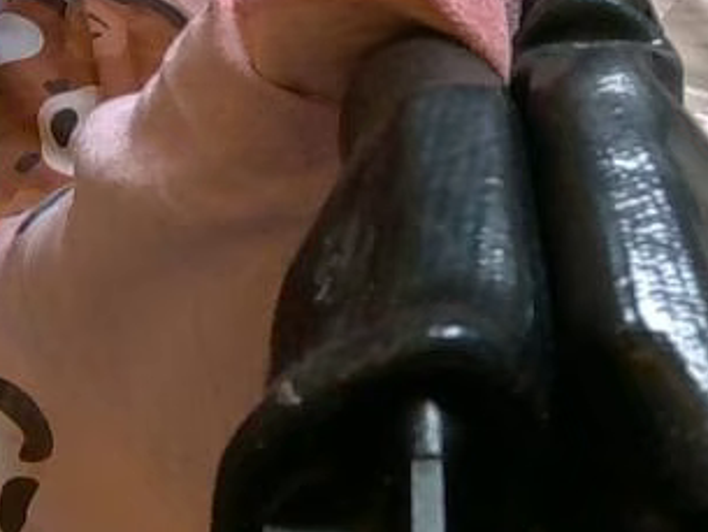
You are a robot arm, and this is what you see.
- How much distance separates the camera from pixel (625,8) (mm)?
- 83 mm
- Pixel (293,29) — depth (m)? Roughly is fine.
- 0.09 m
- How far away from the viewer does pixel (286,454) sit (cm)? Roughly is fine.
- 7 cm
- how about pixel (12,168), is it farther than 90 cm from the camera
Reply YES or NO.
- NO
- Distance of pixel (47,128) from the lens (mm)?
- 533 mm
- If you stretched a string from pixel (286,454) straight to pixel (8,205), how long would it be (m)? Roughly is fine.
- 0.48 m
